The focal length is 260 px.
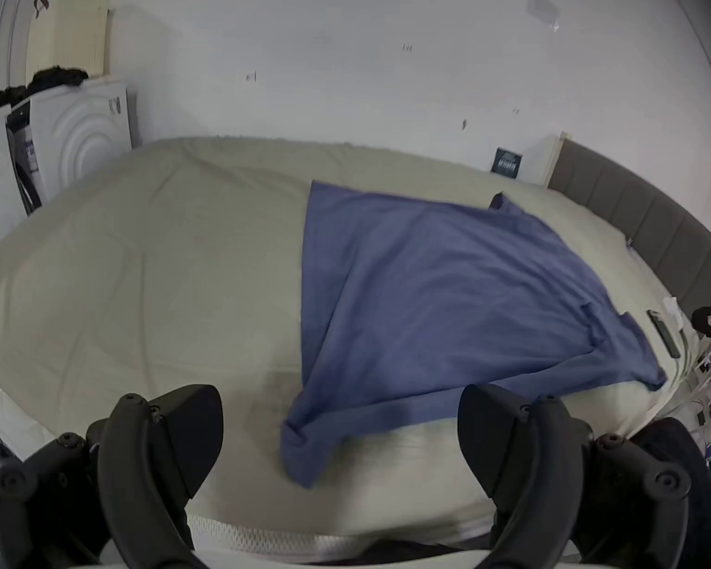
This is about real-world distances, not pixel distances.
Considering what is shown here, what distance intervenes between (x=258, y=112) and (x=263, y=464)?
49.11 inches

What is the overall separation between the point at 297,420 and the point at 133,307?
0.770ft

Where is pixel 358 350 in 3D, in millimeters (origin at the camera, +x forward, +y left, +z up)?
(254, -3, -65)

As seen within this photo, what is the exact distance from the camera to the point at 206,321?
251mm

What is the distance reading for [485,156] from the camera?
114.9cm

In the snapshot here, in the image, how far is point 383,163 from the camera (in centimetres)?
81.0

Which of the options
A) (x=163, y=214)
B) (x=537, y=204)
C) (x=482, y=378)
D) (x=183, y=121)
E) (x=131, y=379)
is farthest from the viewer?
(x=183, y=121)

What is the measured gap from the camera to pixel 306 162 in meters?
0.685

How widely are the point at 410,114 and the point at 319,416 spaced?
1223 mm

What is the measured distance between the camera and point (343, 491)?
6.29 inches

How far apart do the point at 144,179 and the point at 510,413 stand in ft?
2.582

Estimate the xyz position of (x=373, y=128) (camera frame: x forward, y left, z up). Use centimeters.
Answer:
(104.3, -9.0, 70.0)

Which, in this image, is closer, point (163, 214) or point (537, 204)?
point (163, 214)

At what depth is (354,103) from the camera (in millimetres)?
963

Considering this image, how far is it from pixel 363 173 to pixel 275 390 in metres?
0.620

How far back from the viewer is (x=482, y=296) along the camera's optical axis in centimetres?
34.3

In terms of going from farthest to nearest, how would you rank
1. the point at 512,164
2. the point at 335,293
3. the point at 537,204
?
the point at 512,164 > the point at 537,204 > the point at 335,293

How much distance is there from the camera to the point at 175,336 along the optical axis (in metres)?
0.228

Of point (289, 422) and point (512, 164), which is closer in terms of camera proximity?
point (289, 422)

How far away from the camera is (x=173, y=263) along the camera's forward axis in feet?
0.989

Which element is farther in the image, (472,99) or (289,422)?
(472,99)

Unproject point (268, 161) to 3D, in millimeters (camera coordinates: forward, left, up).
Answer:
(652, 241, 342)

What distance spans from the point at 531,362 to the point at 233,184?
62.1 centimetres
